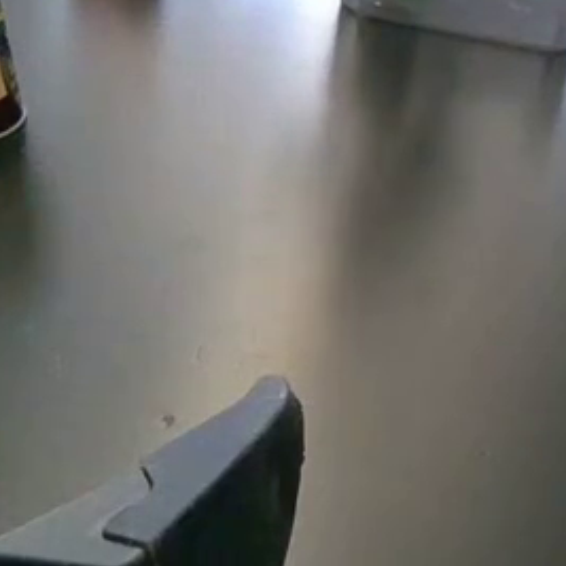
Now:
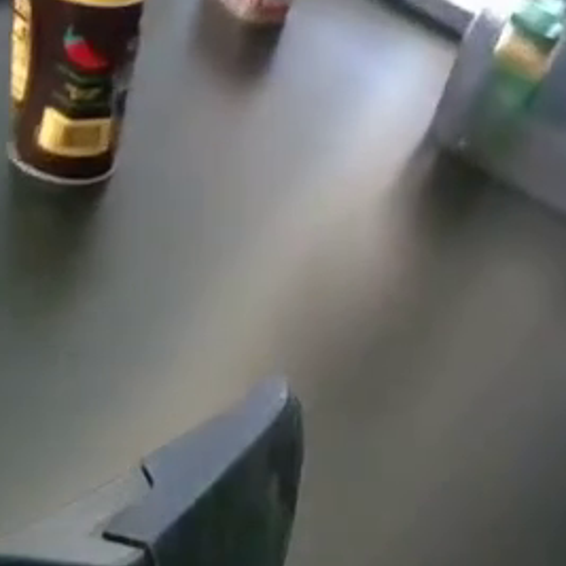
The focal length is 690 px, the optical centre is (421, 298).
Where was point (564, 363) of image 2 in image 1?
[548, 173]
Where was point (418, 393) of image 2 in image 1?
[407, 237]
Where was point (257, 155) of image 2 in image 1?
[172, 72]
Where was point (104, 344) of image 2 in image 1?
[71, 277]
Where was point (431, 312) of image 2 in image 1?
[397, 164]
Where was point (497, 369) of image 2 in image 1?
[481, 196]
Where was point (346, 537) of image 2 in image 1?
[375, 380]
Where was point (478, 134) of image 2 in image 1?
out of view
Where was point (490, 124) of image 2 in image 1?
out of view
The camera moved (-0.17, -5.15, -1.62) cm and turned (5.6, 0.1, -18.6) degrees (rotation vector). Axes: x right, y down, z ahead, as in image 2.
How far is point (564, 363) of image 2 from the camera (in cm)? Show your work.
In image 1: (548, 173)
Lens distortion: small
Corrected for the turn = (548, 173) rotated by (-5.6, -0.1, 18.6) degrees = (568, 287)
Parallax in y = 287 - 363 = -76 px
Pixels from centre = 287 - 298 = -11 px
Depth = (focal length * move down - pixels from centre * move ahead) / parallax = (690 * (-5.15) - (-11) * (-1.62)) / (-76) = (-3553.5 - 17.82) / (-76) = -3571.32 / (-76) = 47.0 cm
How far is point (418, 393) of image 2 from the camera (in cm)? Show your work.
In image 1: (407, 237)
Lens distortion: small
Corrected for the turn = (407, 237) rotated by (-5.6, -0.1, 18.6) degrees = (415, 302)
Parallax in y = 302 - 393 = -91 px
Pixels from centre = 302 - 298 = 4 px
Depth = (focal length * move down - pixels from centre * move ahead) / parallax = (690 * (-5.15) - 4 * (-1.62)) / (-91) = (-3553.5 - (-6.48)) / (-91) = -3547.02 / (-91) = 39.0 cm
